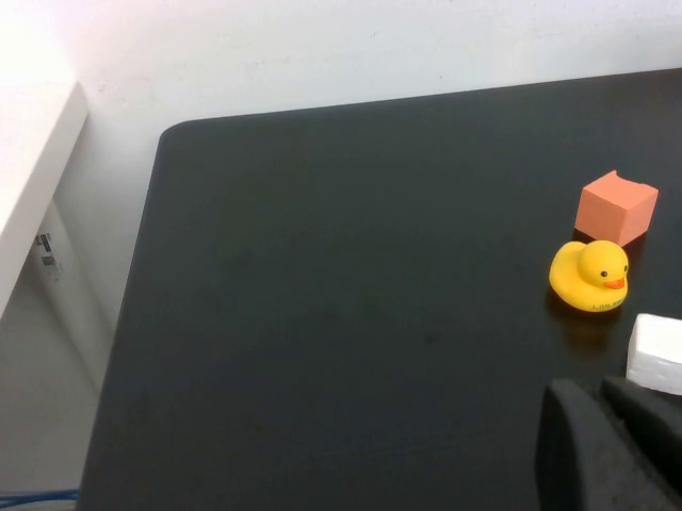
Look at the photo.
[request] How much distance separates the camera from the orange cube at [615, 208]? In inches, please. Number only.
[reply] 18.1
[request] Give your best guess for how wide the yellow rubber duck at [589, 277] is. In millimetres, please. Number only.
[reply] 49
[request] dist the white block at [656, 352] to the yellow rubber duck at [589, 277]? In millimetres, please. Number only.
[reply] 67
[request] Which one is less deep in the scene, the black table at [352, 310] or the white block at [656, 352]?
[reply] white block
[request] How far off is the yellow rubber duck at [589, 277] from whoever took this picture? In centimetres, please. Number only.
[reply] 41.7
